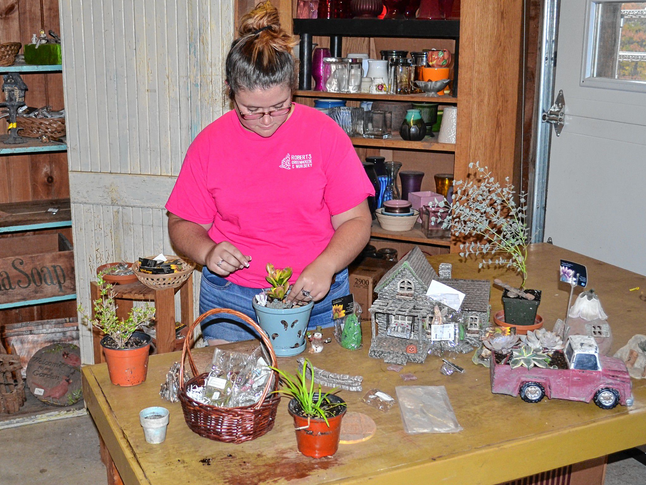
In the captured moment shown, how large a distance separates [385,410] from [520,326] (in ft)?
1.78

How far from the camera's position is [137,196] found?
11.1ft

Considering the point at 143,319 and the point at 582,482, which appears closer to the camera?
the point at 143,319

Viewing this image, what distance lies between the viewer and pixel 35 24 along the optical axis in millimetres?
3800

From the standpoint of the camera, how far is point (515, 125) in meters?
3.56

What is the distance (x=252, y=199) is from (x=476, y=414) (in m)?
0.91

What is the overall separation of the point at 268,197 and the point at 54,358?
1984mm

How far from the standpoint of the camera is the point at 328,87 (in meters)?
3.74

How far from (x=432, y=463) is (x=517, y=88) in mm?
2416

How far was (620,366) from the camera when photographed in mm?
1788

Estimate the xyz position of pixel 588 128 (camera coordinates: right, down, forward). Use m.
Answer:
(1.15, -0.49, 3.33)

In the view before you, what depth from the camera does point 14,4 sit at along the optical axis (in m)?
3.73

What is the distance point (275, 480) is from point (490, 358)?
2.32ft

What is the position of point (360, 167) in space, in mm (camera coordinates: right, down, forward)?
(111, -227, 2286)

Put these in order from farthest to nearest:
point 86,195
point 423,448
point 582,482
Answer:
1. point 86,195
2. point 582,482
3. point 423,448

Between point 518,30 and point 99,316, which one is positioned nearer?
point 99,316

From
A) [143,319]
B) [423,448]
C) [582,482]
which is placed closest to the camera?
[423,448]

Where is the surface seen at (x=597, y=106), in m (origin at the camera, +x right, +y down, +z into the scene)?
(1.17, -0.58, 3.28)

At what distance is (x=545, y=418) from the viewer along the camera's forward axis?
172 cm

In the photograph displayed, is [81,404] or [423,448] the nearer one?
[423,448]

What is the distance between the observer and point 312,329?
87.5 inches

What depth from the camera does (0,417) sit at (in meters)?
3.40

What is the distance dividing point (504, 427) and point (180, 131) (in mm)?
2114
